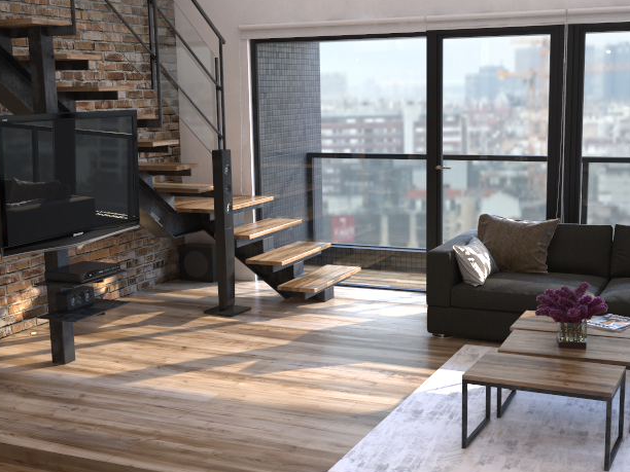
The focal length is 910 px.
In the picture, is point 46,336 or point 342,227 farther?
point 342,227

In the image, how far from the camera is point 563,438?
4.20m

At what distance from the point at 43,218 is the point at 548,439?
2.96 metres

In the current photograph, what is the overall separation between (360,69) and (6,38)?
2.86m

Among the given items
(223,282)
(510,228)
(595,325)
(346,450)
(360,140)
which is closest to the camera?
(346,450)

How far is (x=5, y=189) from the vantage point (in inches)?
192

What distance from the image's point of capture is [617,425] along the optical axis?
14.3 feet

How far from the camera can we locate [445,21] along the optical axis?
6828 mm

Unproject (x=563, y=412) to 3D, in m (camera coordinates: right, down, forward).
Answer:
(1.25, 0.89, 4.53)

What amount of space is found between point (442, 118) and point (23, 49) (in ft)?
10.1

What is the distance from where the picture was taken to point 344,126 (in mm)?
7393

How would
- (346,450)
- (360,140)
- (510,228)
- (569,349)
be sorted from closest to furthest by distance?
1. (346,450)
2. (569,349)
3. (510,228)
4. (360,140)

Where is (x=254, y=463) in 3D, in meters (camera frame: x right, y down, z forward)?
(-0.27, 1.01, 4.02)

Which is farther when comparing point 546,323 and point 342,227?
point 342,227

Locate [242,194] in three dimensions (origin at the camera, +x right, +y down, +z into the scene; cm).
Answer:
(-62, -35, 782)

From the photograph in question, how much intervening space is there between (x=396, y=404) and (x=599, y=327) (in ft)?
3.76

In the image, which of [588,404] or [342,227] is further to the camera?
[342,227]

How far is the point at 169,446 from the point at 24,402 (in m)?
1.10

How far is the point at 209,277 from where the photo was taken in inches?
310

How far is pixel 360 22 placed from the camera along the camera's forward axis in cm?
708

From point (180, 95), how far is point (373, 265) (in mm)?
2200

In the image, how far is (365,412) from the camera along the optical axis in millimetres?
4617

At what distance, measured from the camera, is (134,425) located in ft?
14.9
